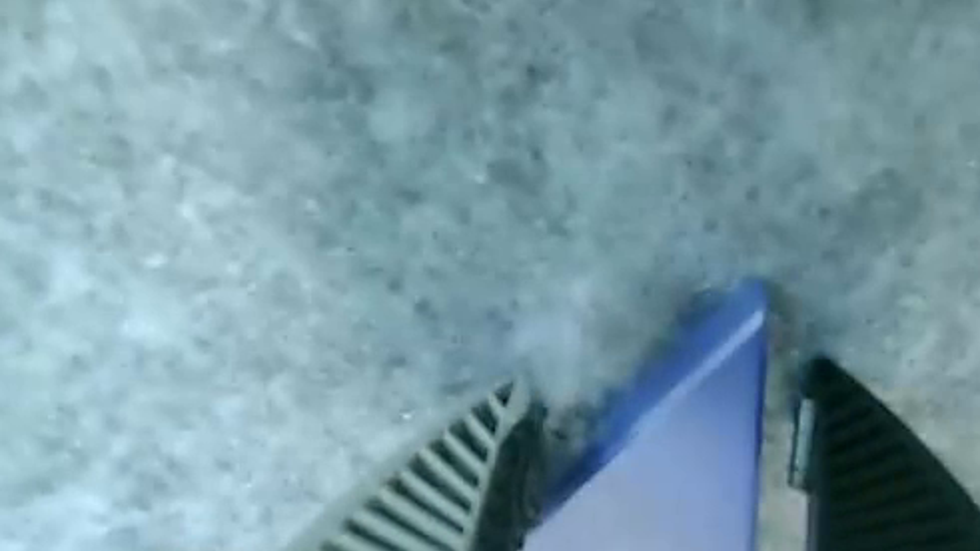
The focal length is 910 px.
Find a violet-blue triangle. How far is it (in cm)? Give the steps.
Position in the image: (681, 500)
Edge pixels: (572, 468), (761, 481)
Span in the image = √((761 − 572)² + (481 − 468)²) = 189 px
True span ≈ 2.3 cm
Distance = focal length × true span ÷ span in the image = 910 × 2.3 ÷ 189 = 11.1 cm
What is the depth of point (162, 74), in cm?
8.3
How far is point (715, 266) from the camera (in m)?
0.10
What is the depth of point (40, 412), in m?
0.10
